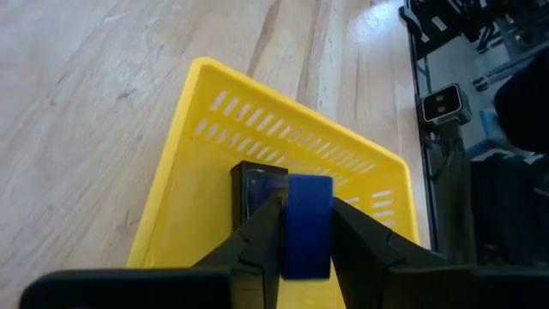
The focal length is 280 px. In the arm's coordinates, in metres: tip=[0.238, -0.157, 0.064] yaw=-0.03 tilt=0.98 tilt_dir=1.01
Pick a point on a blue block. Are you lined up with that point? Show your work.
Blue block: at (306, 225)
Where the gripper would land if lowered straight down: (218, 233)
Error right in the image ≈ -0.009 m, ignoring height (the point only appears right of the landing spot because of the viewpoint)
Error up in the image ≈ -0.011 m, ignoring height (the point only appears above the landing spot because of the viewpoint)
Image right, in the arm's axes = (cos(yaw), sin(yaw)) = (cos(-0.03), sin(-0.03)) = (1.000, -0.030)
Image up, in the arm's axes = (-sin(yaw), cos(yaw)) = (0.030, 1.000)
Move = error right × image right + error up × image up = -0.009 × (1.000, -0.030) + (-0.011) × (0.030, 1.000) = (-0.009, -0.011) m
Goal = tip + move = (0.238, -0.157) + (-0.009, -0.011) = (0.229, -0.168) m
Distance to move = √((-0.009)² + (-0.011)²) = 0.014 m
Lined up (within 0.02 m)? 0.014 < 0.02, so yes
